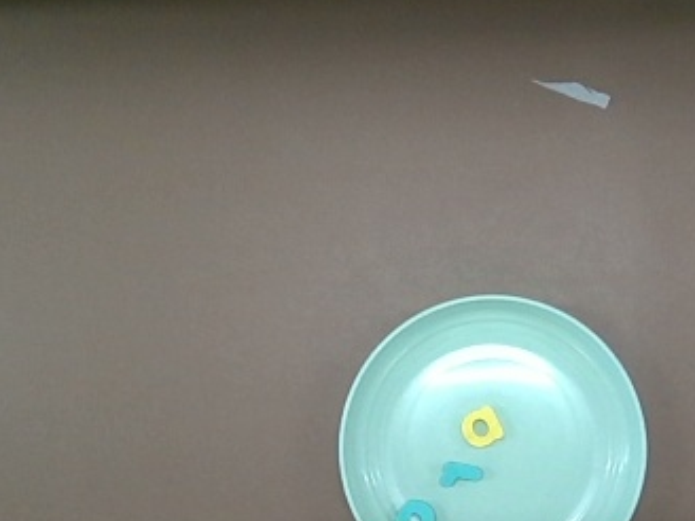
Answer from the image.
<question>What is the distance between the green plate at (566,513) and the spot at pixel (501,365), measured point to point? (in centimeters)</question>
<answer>10.7 centimeters</answer>
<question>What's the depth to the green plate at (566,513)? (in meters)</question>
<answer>0.510 meters</answer>
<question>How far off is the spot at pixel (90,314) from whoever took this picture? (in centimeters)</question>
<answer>59.2 centimeters</answer>
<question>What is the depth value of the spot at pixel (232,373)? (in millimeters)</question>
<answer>570 millimeters</answer>
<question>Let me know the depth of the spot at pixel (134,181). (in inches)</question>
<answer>23.7 inches</answer>
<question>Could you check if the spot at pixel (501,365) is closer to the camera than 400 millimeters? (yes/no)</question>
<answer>no</answer>
